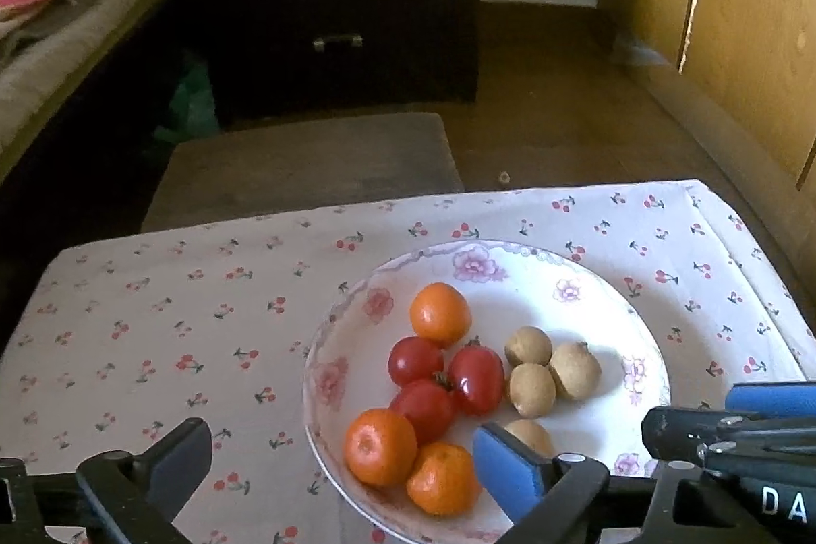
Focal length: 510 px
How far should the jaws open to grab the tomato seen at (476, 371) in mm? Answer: Around 28 millimetres, I'd say.
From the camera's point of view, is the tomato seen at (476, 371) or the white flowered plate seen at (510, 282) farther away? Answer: The more distant is the white flowered plate.
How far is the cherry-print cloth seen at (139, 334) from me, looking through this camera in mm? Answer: Maybe 320 millimetres.
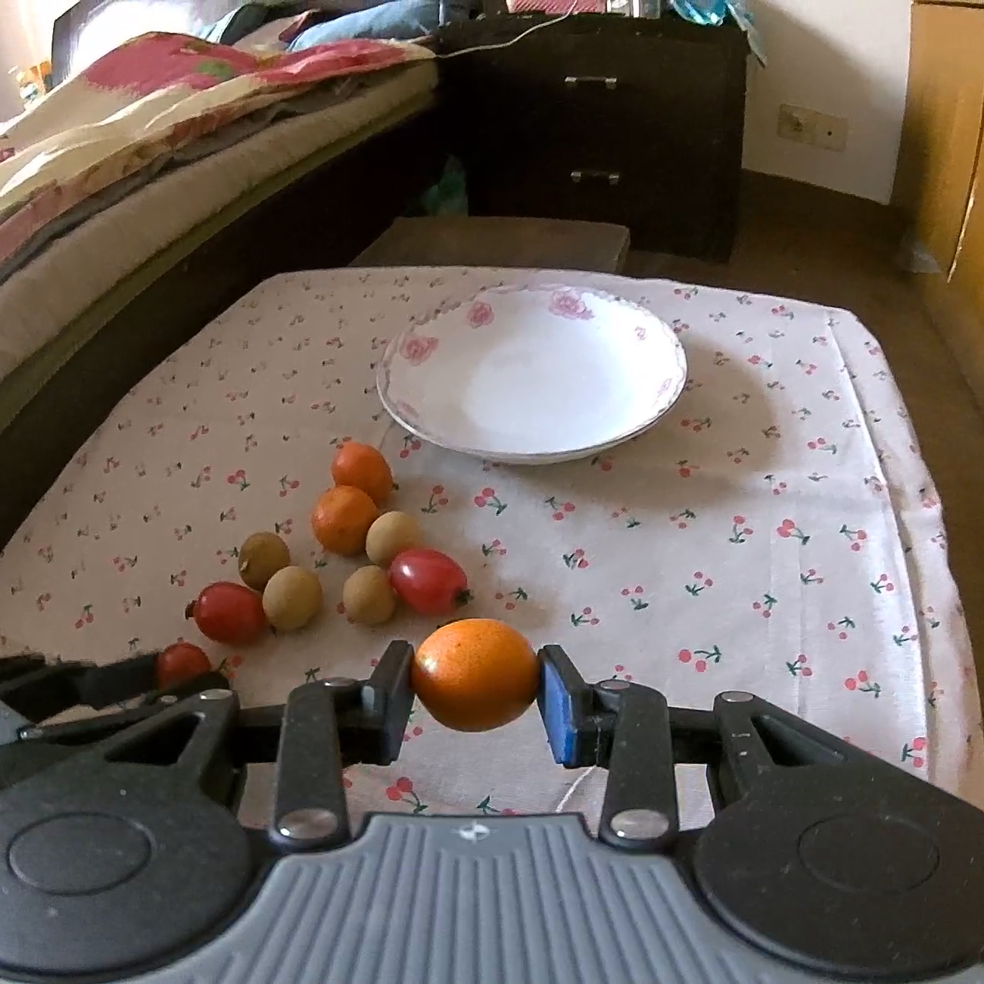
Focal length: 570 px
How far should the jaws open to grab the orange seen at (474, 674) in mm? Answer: Around 28 millimetres, I'd say.
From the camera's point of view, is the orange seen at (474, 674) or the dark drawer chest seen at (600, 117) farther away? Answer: The more distant is the dark drawer chest.
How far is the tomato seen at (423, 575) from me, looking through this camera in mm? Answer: Maybe 247 millimetres.
